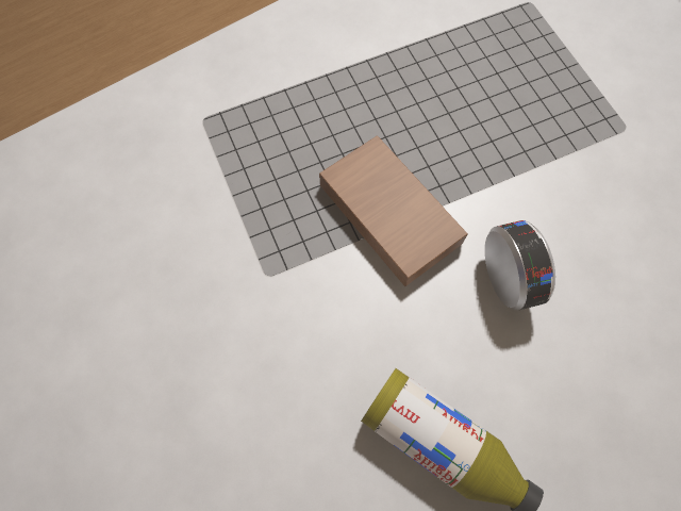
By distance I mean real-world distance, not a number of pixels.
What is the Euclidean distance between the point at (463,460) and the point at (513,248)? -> 7.5 inches.
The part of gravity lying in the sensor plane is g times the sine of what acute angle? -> 21 degrees.
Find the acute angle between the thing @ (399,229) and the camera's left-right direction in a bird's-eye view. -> 53 degrees.
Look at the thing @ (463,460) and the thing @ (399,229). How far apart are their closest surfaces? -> 3.6 inches.
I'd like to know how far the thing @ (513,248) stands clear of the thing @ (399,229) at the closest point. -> 0.7 inches.
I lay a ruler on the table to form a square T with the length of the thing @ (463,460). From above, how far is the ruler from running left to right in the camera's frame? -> 54 degrees.
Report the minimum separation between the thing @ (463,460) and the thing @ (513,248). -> 4.5 inches.
